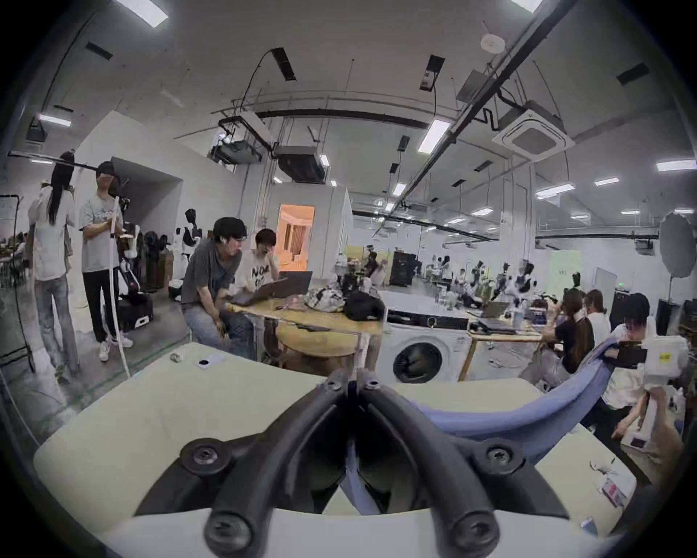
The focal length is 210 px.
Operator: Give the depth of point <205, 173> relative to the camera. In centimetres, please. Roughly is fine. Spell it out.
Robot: three hundred seventy-five centimetres
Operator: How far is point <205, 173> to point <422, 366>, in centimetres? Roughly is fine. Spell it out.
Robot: five hundred sixty centimetres
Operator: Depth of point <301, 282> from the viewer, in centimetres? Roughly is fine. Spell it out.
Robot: one hundred fifty centimetres
